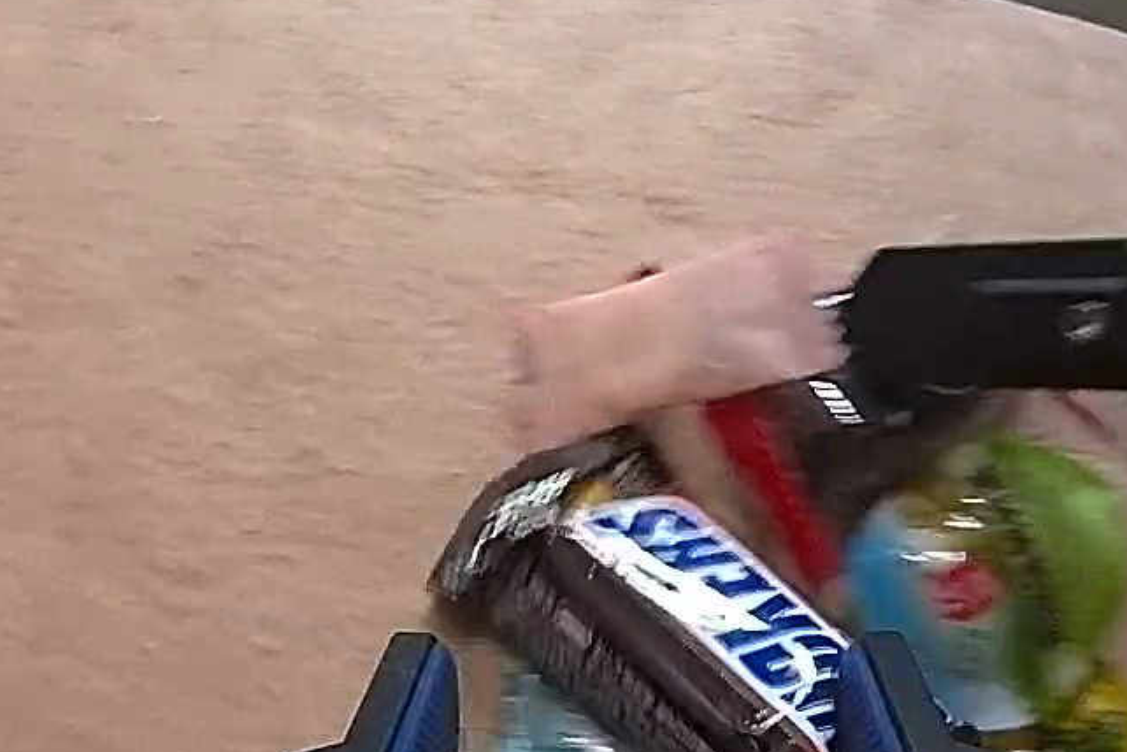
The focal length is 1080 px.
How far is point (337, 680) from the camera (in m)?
0.132
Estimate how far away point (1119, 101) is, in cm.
27.9
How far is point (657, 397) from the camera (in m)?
0.152
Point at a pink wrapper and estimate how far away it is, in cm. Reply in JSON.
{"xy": [671, 343], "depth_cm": 15.2}
